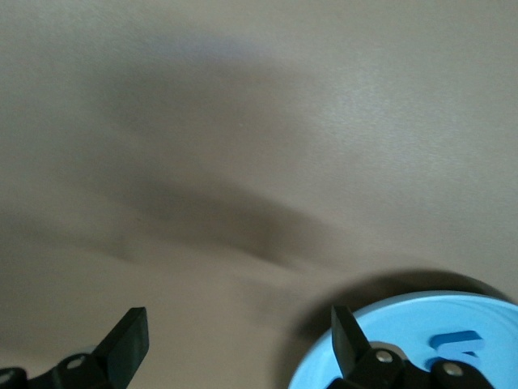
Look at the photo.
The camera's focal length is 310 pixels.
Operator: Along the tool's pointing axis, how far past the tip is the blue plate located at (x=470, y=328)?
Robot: Roughly 4 centimeters.
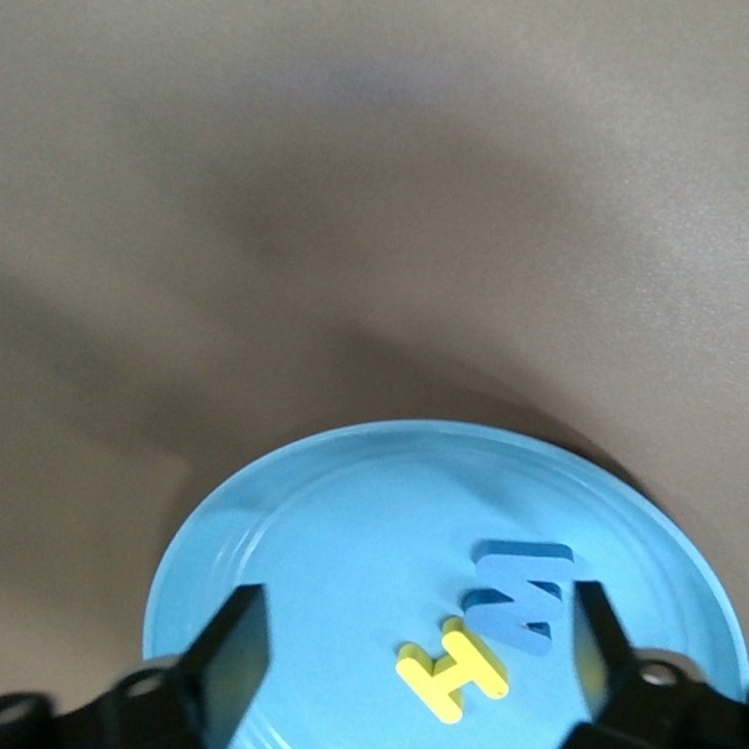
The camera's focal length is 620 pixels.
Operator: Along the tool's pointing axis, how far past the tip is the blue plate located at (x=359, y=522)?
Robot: Roughly 4 centimeters.
